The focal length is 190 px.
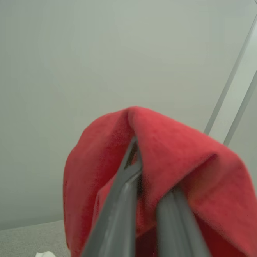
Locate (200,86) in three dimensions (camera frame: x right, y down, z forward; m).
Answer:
(0.359, -0.213, 0.923)

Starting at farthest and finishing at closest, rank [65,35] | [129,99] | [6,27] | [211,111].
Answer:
[211,111], [129,99], [65,35], [6,27]

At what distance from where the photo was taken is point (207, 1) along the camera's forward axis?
0.721m

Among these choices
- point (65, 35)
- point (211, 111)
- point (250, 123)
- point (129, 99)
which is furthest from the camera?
point (211, 111)

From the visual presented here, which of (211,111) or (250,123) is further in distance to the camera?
(211,111)

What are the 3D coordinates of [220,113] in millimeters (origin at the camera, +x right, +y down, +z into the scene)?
(500, -80, 999)

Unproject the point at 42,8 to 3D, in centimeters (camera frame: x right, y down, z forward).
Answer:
(-20.2, -28.1, 46.3)

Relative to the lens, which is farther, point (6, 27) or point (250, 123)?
point (250, 123)

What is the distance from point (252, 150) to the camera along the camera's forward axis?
0.813m

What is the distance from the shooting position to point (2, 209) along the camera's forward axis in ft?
1.965

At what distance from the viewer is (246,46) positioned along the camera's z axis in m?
0.892

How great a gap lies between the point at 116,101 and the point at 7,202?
1.519 feet

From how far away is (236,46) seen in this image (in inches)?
37.46

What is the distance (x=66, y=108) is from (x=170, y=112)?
1.521ft

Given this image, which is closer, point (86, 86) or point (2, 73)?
point (2, 73)

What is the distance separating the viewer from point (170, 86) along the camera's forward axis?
0.800 metres

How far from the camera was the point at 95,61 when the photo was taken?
58.6 centimetres

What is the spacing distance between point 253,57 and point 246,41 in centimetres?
9.6

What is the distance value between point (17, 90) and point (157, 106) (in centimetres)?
49.9

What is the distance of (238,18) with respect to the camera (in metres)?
0.876

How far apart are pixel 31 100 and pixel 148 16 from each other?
0.438m

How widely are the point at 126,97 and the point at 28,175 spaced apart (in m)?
0.403

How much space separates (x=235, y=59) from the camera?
99.6 centimetres
